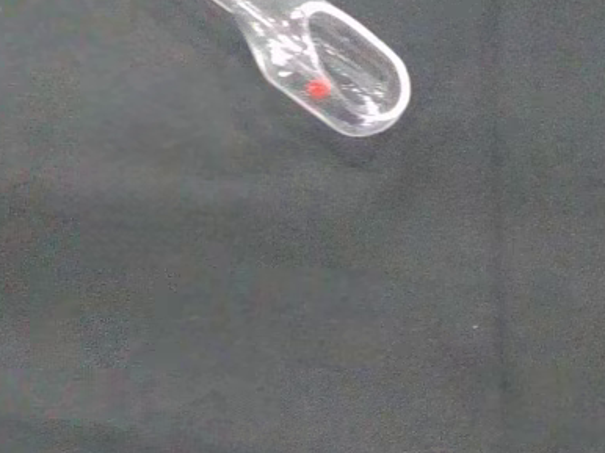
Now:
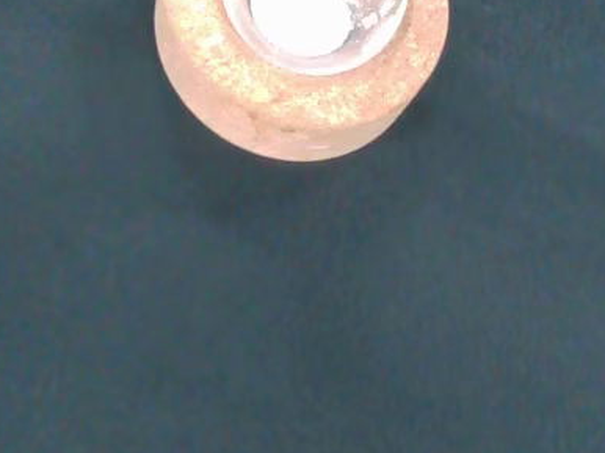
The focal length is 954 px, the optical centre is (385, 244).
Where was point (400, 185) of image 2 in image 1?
out of view
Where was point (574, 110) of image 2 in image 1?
[21, 395]
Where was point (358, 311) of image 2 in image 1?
out of view
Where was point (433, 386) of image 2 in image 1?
out of view
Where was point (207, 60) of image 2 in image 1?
out of view
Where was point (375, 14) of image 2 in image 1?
out of view
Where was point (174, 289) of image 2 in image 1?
out of view
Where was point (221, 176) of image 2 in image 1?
out of view
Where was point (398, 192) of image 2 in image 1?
out of view
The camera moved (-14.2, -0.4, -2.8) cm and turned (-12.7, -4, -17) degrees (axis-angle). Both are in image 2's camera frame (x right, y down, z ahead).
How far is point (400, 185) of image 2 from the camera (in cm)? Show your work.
Match in image 1: out of view, so can't triangulate
Depth ≈ 28.1 cm
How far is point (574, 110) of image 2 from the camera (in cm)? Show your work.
Match in image 1: (21, 395)
Lens distortion: small
Without the rotation = (21, 395) rotated by (12.7, 4, 17) degrees = (98, 83)
Disparity in x = 98 − 574 = -476 px
Pixels from centre = 98 − 385 = -287 px
Depth = (focal length × move right − pixels from centre × move ahead) ÷ disparity = (954 × (-14.2) − (-287) × (-2.8)) ÷ (-476) = (-13546.8 − 803.6) ÷ (-476) = -14350.4 ÷ (-476) = 30.1 cm
